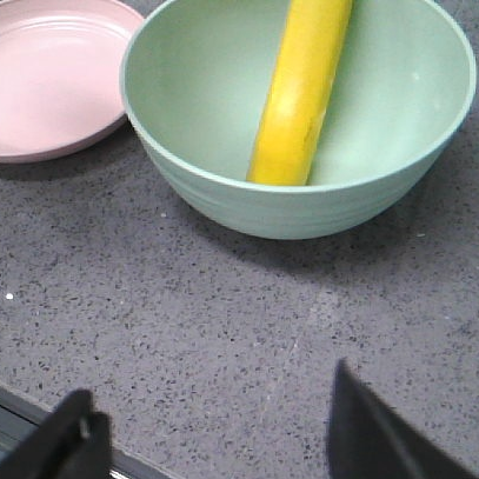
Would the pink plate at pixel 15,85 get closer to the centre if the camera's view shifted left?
Yes
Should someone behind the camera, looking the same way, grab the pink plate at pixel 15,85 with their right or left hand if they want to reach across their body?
Right
